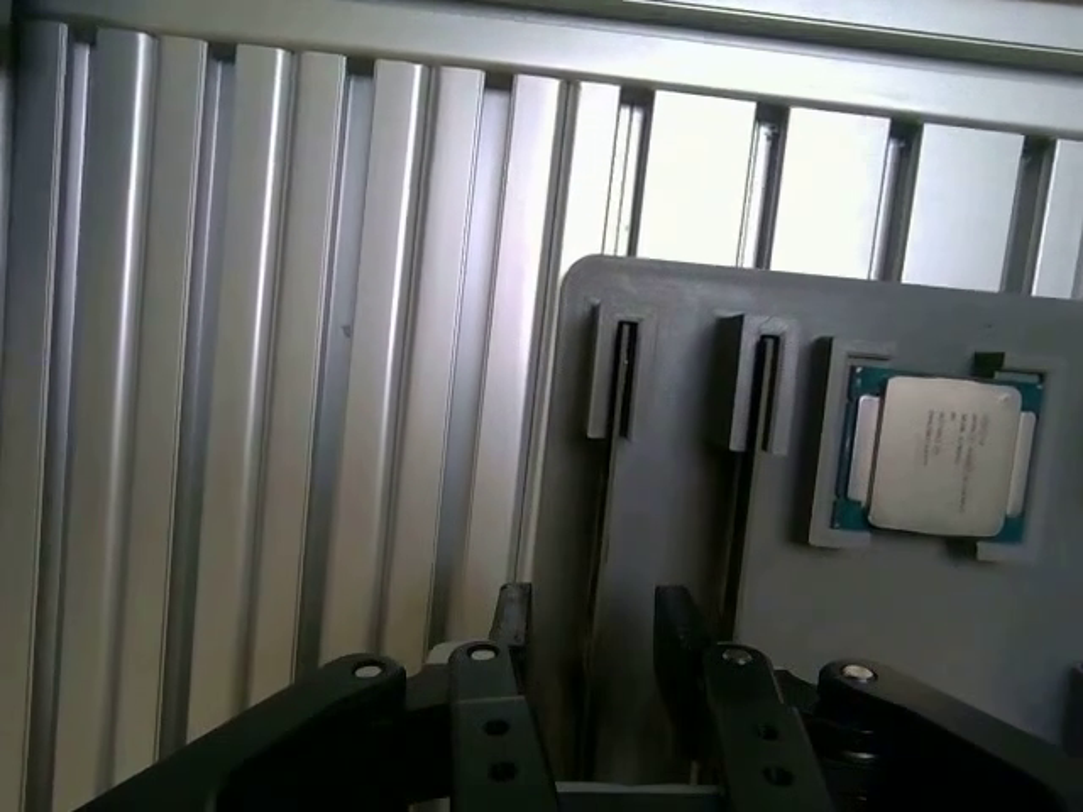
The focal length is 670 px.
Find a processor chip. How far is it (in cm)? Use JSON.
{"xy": [945, 447], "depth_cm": 17.8}
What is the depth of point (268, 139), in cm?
19.1
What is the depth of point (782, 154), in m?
0.193
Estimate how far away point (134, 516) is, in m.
0.198
